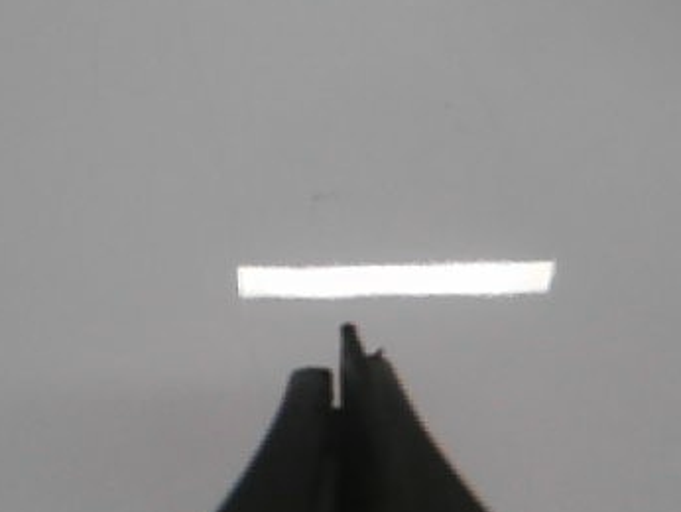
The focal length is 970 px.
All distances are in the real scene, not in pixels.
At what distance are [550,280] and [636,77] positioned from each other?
0.077 meters

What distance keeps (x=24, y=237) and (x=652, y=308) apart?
21.2 cm

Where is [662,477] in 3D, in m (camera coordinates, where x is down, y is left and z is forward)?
(0.071, -0.104, 0.326)

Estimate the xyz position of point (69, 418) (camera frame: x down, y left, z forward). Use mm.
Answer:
(53, 89, 323)

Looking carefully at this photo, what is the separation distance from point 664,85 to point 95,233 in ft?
0.664

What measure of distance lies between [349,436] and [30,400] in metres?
0.251

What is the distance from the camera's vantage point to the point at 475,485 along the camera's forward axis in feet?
1.064

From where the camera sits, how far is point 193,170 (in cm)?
33.0

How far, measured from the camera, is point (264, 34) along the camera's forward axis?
33.4 centimetres

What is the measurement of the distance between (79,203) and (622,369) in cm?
19.0

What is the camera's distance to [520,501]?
324 millimetres

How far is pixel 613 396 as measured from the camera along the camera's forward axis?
327mm

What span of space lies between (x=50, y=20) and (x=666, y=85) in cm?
21.6

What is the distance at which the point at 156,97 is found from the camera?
0.332m

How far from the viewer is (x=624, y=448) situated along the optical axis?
12.84 inches

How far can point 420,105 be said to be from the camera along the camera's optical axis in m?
0.334

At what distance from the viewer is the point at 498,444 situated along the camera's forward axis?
326 mm

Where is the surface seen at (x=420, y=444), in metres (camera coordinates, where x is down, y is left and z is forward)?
(0.018, -0.008, 0.094)
